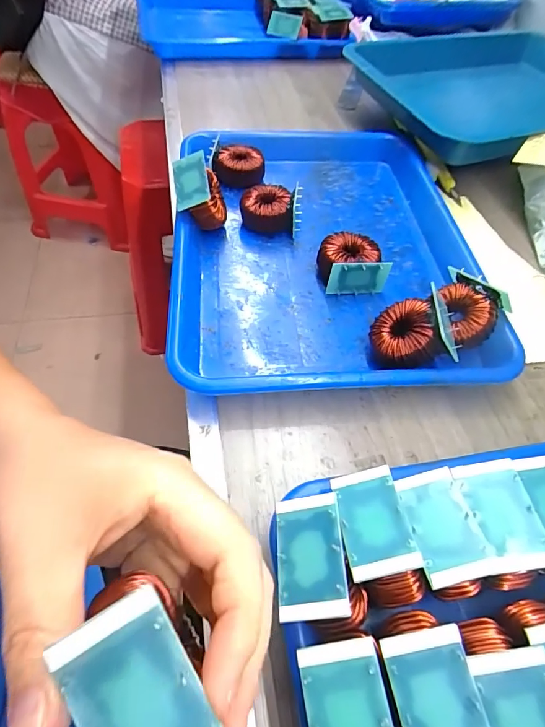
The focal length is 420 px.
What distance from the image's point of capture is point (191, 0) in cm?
72.7

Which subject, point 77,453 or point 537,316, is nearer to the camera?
point 77,453

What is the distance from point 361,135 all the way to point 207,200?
0.746 feet

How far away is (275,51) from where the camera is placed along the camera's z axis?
2.069ft

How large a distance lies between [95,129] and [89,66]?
0.507ft

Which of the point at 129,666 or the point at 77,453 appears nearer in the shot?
the point at 129,666

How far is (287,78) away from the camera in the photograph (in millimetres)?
615

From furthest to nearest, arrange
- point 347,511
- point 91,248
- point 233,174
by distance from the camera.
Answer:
point 91,248 > point 233,174 > point 347,511

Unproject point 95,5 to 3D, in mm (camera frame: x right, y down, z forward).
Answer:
(-417, -844, 987)

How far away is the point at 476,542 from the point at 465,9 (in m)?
0.796

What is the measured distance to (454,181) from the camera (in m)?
0.442

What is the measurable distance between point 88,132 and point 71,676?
137.6 centimetres

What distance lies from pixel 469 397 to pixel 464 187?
26.7 centimetres

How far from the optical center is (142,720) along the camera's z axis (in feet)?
0.357

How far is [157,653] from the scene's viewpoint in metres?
0.113

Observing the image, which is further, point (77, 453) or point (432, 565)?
point (432, 565)

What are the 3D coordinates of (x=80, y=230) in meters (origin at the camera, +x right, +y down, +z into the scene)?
(-0.651, -0.449, 1.416)

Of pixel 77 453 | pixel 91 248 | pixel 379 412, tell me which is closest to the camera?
pixel 77 453

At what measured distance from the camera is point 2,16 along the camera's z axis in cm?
96.0

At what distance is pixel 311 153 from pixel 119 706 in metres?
0.487

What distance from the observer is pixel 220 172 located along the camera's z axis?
418mm

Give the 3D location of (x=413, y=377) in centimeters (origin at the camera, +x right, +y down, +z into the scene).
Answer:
(9.2, 0.9, 27.5)

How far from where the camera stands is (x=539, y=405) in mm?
300
